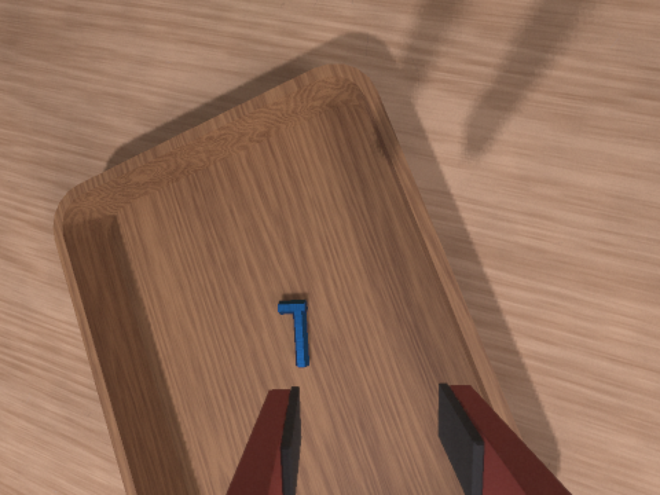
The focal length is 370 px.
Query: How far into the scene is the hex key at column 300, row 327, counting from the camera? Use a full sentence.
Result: The hex key at column 300, row 327 is at a depth of 0.219 m.
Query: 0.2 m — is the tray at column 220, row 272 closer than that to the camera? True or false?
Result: False
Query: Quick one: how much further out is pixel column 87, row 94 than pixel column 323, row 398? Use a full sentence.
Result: Taking pixel column 323, row 398 as the reference, pixel column 87, row 94 is farther away by 0.048 m.
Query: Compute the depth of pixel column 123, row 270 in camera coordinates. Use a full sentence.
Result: Relative to the camera, pixel column 123, row 270 sits at a depth of 0.253 m.
